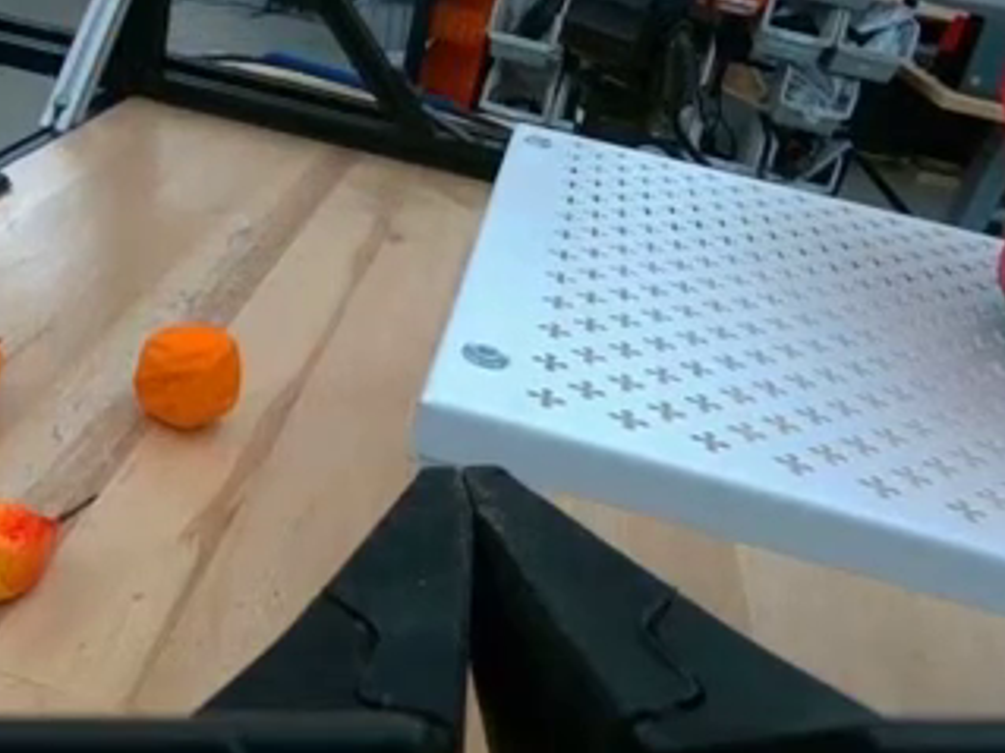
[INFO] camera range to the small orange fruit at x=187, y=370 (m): 0.391
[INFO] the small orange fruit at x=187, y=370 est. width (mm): 40
